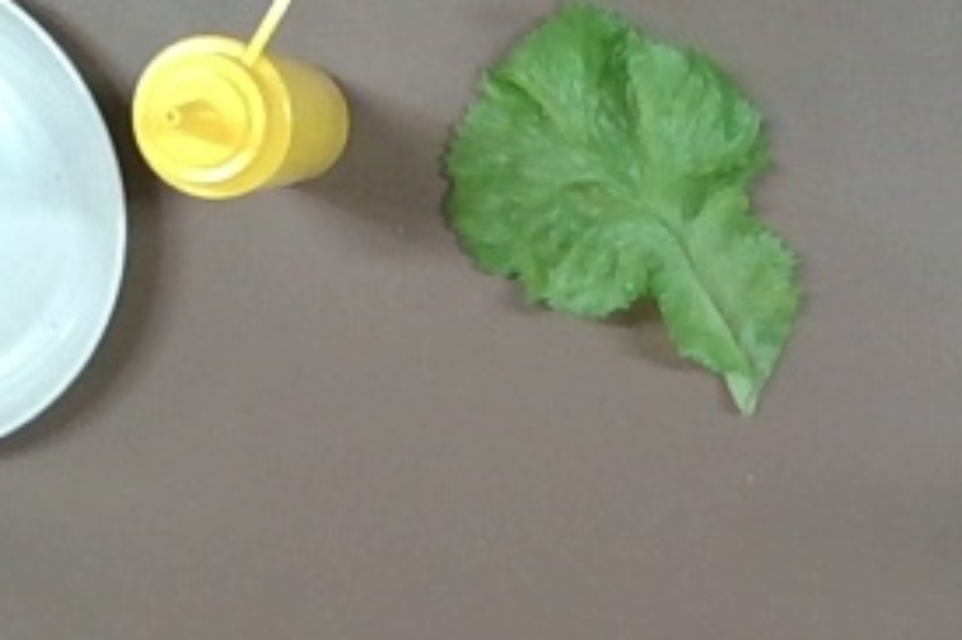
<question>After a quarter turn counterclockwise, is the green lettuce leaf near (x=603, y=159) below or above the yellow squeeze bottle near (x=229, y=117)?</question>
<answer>above</answer>
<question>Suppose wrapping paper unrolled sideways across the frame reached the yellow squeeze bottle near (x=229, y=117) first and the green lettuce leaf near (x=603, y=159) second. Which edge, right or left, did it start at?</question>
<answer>left</answer>
